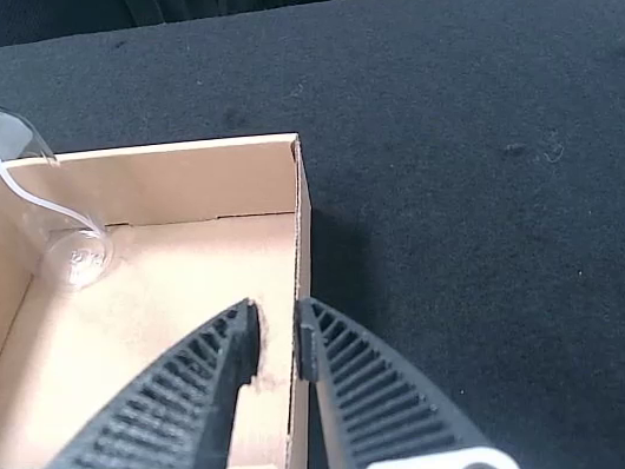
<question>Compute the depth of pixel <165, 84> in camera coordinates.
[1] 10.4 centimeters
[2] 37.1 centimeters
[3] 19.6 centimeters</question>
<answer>[2]</answer>
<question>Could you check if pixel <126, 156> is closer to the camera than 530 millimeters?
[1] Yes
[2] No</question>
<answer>[1]</answer>
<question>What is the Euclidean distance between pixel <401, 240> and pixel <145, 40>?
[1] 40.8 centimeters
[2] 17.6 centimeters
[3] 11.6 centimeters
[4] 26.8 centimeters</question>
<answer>[4]</answer>
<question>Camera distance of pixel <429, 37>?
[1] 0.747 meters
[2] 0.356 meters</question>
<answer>[2]</answer>
